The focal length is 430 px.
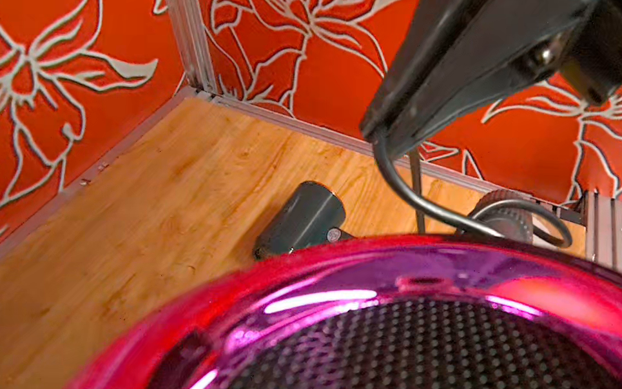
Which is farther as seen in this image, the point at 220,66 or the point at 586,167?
the point at 220,66

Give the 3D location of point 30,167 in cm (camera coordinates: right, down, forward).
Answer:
(-34.0, -2.5, 67.1)

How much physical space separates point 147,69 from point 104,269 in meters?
0.336

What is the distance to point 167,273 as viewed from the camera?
1.944 feet

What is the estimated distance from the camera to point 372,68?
734 millimetres

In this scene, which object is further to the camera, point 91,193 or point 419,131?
point 91,193

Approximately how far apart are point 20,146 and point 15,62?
0.305 feet

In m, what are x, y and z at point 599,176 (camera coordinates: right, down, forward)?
(0.483, -0.033, 0.641)

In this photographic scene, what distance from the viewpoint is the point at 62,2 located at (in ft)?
2.155

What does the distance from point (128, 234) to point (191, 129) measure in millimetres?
211

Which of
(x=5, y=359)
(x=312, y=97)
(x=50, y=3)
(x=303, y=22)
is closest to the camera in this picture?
(x=5, y=359)

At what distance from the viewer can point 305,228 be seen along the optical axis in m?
0.547

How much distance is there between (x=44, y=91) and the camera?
662mm

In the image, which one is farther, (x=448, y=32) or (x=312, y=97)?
(x=312, y=97)

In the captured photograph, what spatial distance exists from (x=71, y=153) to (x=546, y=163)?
71.7 centimetres

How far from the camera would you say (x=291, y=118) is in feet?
2.855

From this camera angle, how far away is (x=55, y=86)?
2.209 feet

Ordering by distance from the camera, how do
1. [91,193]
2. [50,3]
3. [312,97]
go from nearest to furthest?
[50,3]
[91,193]
[312,97]

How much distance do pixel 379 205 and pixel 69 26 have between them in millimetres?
449

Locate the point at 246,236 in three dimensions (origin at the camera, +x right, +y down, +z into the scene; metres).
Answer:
(-0.078, 0.056, 0.628)

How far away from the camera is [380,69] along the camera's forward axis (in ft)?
2.383

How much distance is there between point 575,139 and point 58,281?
0.730 meters

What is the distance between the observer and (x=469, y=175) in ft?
2.506
